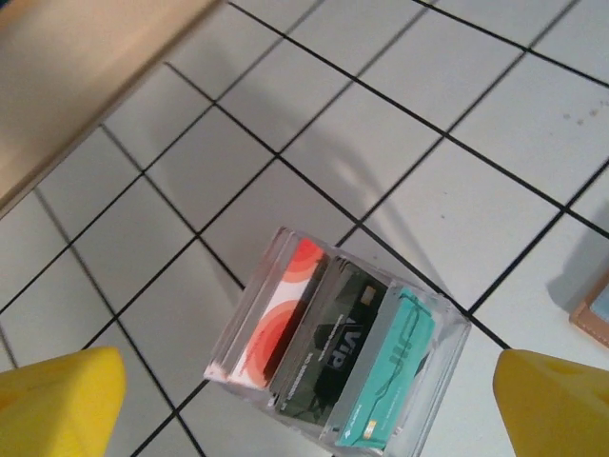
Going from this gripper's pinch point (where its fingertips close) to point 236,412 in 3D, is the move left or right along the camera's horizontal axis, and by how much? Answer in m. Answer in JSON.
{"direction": "left", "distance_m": 0.049}

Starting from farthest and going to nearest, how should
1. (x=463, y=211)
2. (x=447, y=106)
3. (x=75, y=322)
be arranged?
(x=75, y=322), (x=447, y=106), (x=463, y=211)

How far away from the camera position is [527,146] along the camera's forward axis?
0.910 feet

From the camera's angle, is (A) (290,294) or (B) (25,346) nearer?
(A) (290,294)

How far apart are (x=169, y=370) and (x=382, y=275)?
0.18 metres

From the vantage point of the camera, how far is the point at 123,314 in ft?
1.06

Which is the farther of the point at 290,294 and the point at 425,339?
the point at 425,339

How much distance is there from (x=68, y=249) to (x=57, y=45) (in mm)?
206

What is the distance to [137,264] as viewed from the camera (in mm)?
336

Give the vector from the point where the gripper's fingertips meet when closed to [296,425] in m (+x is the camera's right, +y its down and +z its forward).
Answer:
(-0.005, 0.075, 0.116)

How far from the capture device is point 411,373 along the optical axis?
23.5cm

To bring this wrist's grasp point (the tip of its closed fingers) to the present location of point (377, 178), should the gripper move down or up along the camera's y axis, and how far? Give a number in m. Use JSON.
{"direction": "up", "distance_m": 0.076}

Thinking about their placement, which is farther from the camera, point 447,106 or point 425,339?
point 447,106

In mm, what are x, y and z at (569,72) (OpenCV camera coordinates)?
(206, -122, 287)

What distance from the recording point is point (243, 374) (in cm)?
20.1

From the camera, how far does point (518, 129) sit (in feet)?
0.93

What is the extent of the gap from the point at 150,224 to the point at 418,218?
236 mm

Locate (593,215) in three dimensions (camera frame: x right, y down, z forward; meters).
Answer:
(0.194, -0.010, 0.249)

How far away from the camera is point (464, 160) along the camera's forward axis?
0.29 meters

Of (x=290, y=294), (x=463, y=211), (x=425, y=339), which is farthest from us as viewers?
(x=463, y=211)

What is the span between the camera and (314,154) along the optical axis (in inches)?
12.79

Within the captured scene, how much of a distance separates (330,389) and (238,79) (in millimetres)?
306

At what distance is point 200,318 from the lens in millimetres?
301

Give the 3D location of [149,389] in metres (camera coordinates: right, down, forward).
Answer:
(-0.120, 0.124, 0.292)

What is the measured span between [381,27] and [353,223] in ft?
0.65

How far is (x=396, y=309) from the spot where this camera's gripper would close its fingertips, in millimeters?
126

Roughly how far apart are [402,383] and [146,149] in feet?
1.05
